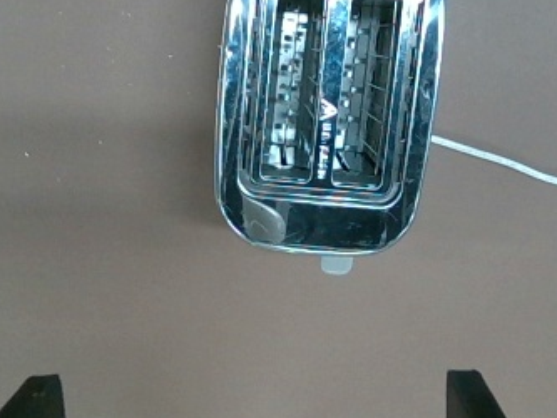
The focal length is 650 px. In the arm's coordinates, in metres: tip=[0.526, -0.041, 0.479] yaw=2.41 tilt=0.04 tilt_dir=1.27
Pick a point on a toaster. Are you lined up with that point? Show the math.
Toaster: pixel (333, 24)
Spot straight below the gripper: (272, 166)
Error right in the image ≈ 0.045 m
Error up in the image ≈ 0.101 m
Image right, in the arm's axes = (cos(yaw), sin(yaw)) = (cos(2.41), sin(2.41)) = (-0.744, 0.668)
Image up, in the arm's axes = (-sin(yaw), cos(yaw)) = (-0.668, -0.744)
Move = error right × image right + error up × image up = 0.045 × (-0.744, 0.668) + 0.101 × (-0.668, -0.744) = (-0.101, -0.045) m
Target = tip + move = (0.526, -0.041) + (-0.101, -0.045) = (0.425, -0.086) m
Distance to move = √((-0.101)² + (-0.045)²) = 0.111 m
Lined up (within 0.02 m)? 0.111 ≥ 0.02, so no
